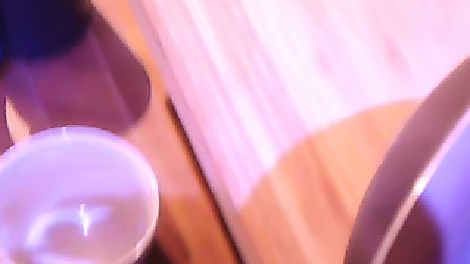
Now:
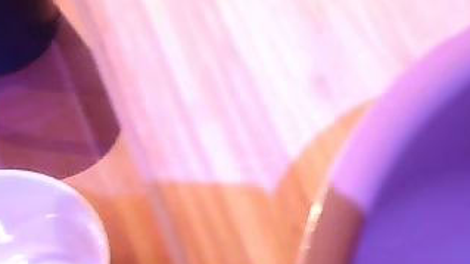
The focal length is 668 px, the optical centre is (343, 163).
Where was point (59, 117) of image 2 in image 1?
[97, 93]
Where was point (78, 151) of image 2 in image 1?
[115, 120]
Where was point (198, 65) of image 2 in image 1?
[229, 50]
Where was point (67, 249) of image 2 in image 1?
[116, 198]
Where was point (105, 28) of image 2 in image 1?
[157, 21]
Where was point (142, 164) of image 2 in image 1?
[191, 124]
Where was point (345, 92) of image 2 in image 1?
[341, 70]
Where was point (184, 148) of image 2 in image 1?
[222, 112]
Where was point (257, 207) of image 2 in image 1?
[278, 156]
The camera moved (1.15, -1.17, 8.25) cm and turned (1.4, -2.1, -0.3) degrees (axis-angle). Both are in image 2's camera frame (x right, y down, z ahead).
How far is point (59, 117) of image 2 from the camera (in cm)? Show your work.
Same point in image 1: (97, 93)
Lens distortion: small
Without the rotation = (97, 93) rotated by (-1.4, 2.1, 0.3) degrees = (125, 109)
Shift in x = 125 - 59 = 66 px
Pixels from centre = 125 - 343 = -218 px
Depth = (focal length * move right - pixels from centre * move ahead) / shift = (668 * 1.15 - (-218) * 8.25) / 66 = (768.2 - (-1798.5)) / 66 = 2566.7 / 66 = 38.9 cm
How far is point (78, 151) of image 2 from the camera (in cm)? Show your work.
Same point in image 1: (115, 120)
Lens distortion: small
Without the rotation = (115, 120) rotated by (-1.4, 2.1, 0.3) degrees = (142, 136)
Shift in x = 142 - 78 = 64 px
Pixels from centre = 142 - 343 = -201 px
Depth = (focal length * move right - pixels from centre * move ahead) / shift = (668 * 1.15 - (-201) * 8.25) / 64 = (768.2 - (-1658.25)) / 64 = 2426.45 / 64 = 37.9 cm
